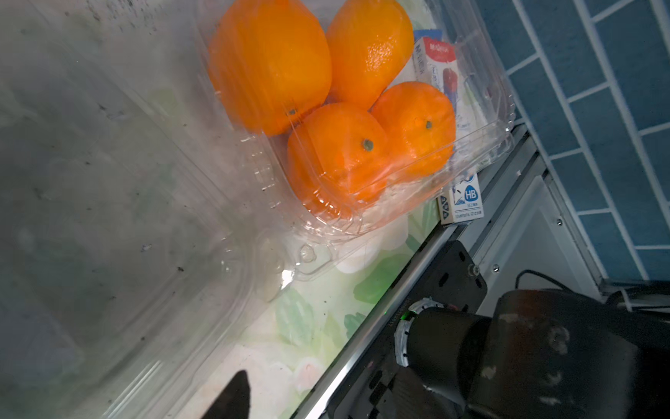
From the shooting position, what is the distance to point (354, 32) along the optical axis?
0.555 feet

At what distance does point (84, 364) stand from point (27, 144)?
11.6 cm

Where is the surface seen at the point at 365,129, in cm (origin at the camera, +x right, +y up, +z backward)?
(1.9, 4.6, -16.6)

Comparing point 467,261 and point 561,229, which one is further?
point 561,229

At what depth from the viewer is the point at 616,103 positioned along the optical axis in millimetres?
314

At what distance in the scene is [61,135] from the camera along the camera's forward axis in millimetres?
140

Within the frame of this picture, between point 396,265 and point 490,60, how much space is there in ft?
0.92

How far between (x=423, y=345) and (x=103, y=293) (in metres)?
0.21

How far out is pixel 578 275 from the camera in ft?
1.26

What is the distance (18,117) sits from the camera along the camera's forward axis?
13.3 centimetres

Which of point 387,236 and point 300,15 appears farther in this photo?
point 387,236

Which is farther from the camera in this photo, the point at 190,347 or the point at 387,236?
the point at 387,236

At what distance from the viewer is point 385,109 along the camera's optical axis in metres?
0.19

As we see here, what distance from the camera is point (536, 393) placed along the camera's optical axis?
118mm

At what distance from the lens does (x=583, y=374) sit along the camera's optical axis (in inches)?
4.49

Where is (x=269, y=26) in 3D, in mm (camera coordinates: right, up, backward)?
(-34, 89, -138)

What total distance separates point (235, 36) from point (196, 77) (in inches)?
2.27
